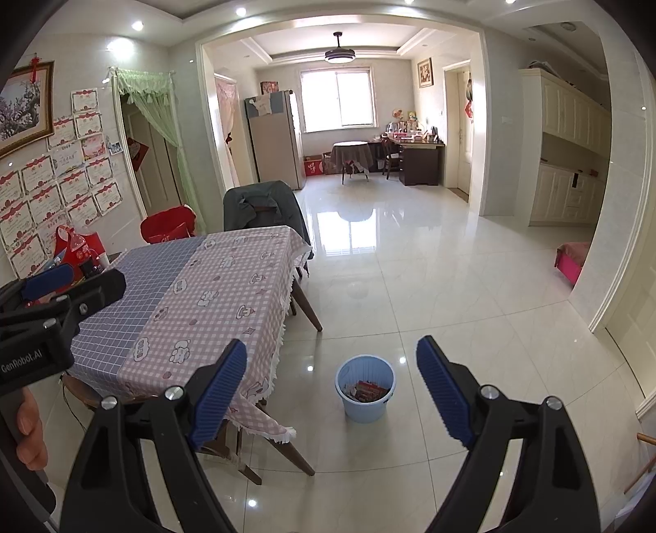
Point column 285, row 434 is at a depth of 51.6 centimeters.
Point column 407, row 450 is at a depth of 86.9 centimeters.
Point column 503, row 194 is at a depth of 264.9 centimeters.
